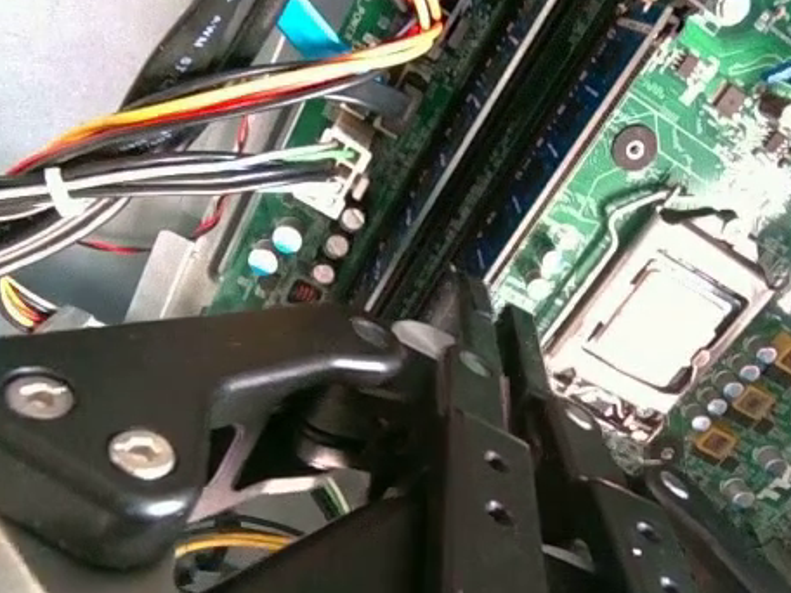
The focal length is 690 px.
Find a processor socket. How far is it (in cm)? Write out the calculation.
Position in the image: (646, 328)
Edge pixels: (585, 391), (725, 245)
Apparent size = sqrt((725 - 585)^2 + (391 - 245)^2) = 202 px
Real size ≈ 5.9 cm
Distance from the camera = focal length * real size / apparent size = 690 * 5.9 / 202 = 20.2 cm
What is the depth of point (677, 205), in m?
0.189
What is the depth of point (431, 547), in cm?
8.1
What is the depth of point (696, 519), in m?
0.113
